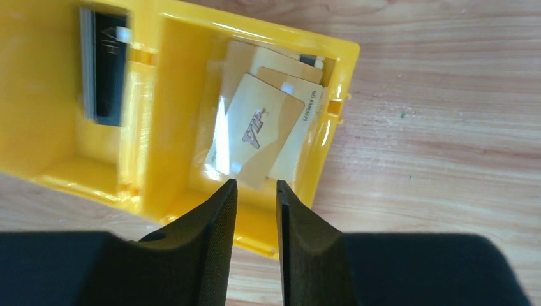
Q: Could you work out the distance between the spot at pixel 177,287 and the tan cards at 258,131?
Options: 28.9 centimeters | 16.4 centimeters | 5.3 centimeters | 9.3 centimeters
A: 16.4 centimeters
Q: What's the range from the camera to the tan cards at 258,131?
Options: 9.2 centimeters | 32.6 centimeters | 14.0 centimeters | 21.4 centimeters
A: 21.4 centimeters
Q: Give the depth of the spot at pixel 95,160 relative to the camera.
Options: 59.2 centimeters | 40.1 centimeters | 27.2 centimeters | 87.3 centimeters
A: 27.2 centimeters
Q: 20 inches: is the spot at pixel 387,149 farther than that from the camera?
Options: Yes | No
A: No
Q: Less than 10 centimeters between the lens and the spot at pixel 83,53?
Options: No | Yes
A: No
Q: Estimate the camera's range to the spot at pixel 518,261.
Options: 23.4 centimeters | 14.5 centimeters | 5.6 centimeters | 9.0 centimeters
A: 23.4 centimeters
